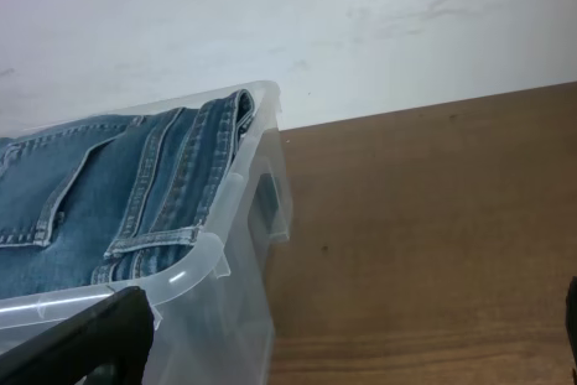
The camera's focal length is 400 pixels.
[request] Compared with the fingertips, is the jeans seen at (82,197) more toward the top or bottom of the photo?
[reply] Top.
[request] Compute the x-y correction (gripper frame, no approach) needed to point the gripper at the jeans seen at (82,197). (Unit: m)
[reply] 0.179 m left; 0.065 m down.
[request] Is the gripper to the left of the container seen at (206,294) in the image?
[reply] Nope
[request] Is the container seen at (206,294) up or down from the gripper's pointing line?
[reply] Down.
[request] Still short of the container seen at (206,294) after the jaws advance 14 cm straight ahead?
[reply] Nope
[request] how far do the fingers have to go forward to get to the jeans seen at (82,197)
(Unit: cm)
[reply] About 16.4 cm.
